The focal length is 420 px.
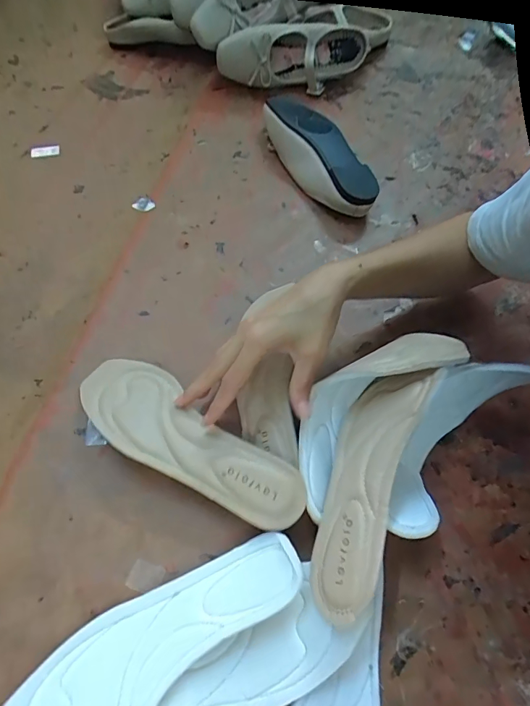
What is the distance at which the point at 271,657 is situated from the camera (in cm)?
31.0

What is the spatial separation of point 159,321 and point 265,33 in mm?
487

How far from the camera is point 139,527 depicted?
0.358 meters

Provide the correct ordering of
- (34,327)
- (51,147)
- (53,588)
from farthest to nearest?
(51,147), (34,327), (53,588)

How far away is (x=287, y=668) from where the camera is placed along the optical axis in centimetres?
30.6

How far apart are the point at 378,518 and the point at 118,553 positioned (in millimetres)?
213

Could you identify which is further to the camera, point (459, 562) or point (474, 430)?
point (474, 430)

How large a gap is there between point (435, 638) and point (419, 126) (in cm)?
70.2

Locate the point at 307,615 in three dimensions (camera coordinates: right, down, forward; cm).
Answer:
(3.2, 19.8, 31.7)

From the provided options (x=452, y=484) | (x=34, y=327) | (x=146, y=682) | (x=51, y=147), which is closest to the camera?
(x=146, y=682)

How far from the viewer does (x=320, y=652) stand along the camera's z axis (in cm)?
30.4

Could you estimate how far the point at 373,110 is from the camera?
69.4cm

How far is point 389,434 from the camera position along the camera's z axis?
33.9 centimetres

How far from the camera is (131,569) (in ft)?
1.127

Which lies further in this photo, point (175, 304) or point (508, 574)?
point (175, 304)

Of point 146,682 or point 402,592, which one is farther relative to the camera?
point 402,592

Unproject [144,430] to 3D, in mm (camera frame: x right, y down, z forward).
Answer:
(-105, 67, 367)

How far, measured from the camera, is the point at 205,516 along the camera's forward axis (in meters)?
0.364

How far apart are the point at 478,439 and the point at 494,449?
1.7cm

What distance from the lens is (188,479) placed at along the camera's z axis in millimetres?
349

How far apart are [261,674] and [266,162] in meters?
0.592

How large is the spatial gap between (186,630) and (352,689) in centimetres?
12.7

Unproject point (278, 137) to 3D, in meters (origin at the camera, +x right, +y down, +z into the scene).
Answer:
(0.019, -0.310, 0.608)
